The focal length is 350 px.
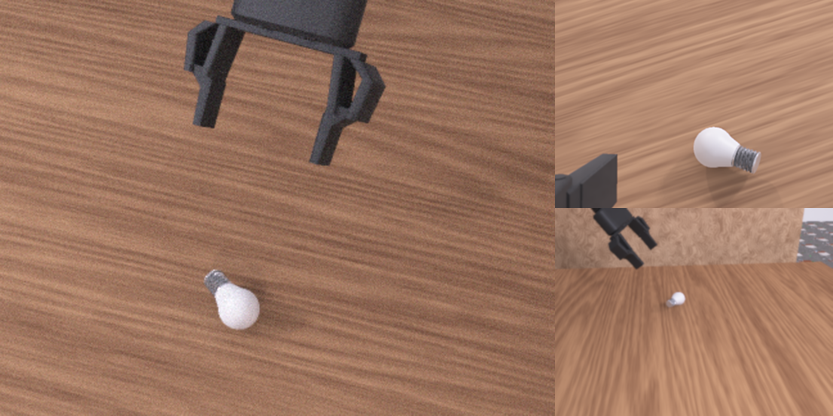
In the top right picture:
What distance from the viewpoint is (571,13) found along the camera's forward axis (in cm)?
41.0

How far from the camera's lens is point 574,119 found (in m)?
0.331

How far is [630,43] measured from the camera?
1.200 ft

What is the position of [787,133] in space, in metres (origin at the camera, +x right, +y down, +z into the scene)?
(0.075, 0.024, 0.277)

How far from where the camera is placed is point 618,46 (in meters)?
0.367

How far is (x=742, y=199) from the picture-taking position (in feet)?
0.855

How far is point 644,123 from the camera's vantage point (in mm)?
313

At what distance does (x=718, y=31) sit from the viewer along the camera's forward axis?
34.8 centimetres

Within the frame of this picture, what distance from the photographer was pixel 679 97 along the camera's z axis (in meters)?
0.318

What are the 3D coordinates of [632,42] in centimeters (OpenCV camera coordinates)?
(-6.3, -6.4, 36.5)

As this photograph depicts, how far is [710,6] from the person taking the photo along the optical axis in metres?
0.369
